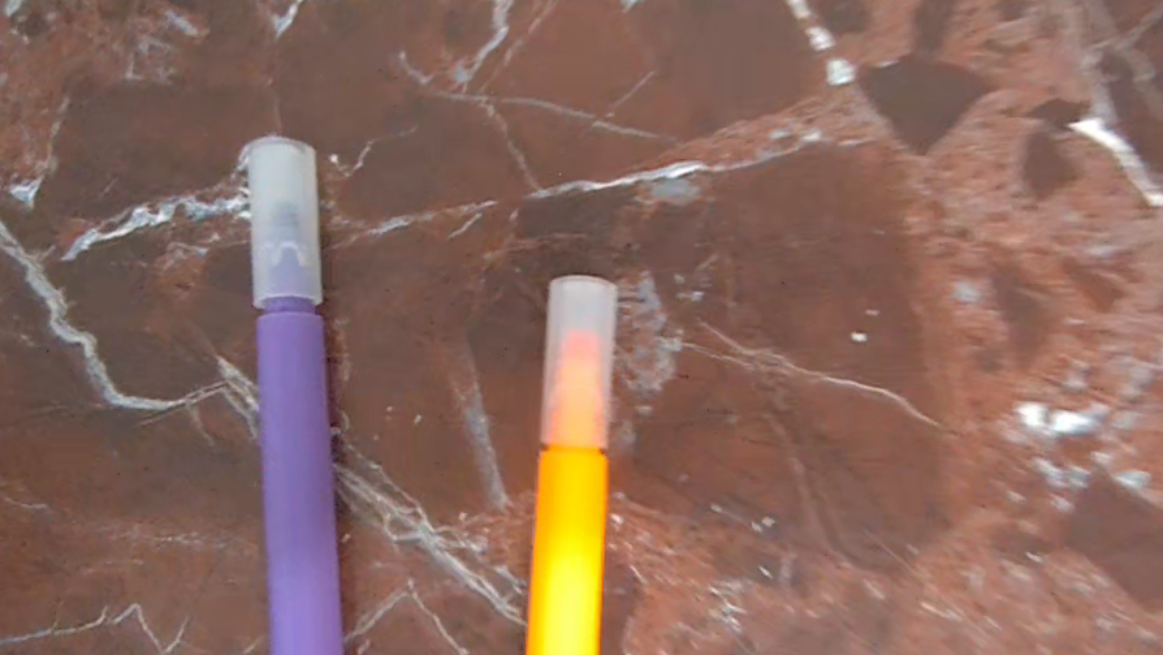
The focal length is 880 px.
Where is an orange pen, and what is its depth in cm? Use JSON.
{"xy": [569, 550], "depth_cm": 18.6}
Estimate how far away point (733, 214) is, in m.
0.211
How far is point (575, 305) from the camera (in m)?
0.197
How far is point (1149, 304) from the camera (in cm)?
20.5
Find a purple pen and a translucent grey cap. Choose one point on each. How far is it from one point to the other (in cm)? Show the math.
Purple pen: at (299, 512), depth: about 19.1 cm
Translucent grey cap: at (273, 159), depth: about 20.4 cm
Offset across the image: about 7.5 cm
Depth offset = 20.4 - 19.1 = 1.3 cm
Distance = sqrt(offset across the image^2 + depth offset^2) = sqrt(7.5^2 + 1.3^2) = 7.6 cm
